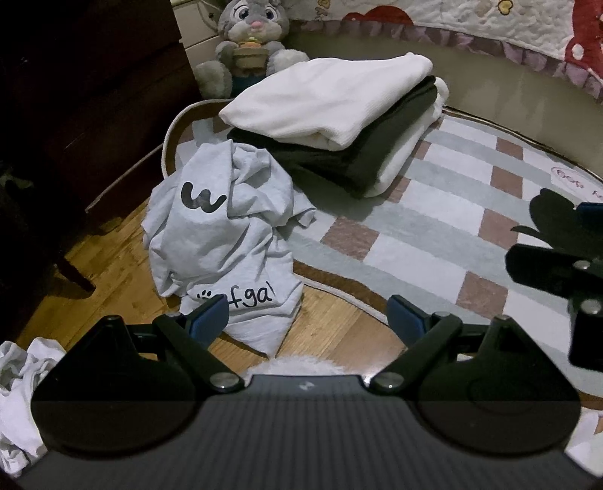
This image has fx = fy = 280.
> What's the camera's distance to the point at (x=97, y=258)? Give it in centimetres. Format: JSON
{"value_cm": 45.0}
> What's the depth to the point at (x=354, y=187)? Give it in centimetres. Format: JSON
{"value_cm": 36.3}
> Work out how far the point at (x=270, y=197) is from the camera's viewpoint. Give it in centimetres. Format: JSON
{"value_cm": 36.5}
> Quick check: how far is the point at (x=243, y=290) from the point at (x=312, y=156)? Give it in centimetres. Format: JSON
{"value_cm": 19.2}
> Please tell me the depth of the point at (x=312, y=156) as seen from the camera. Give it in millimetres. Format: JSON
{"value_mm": 360}
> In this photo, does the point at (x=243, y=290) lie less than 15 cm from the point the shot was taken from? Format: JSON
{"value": false}
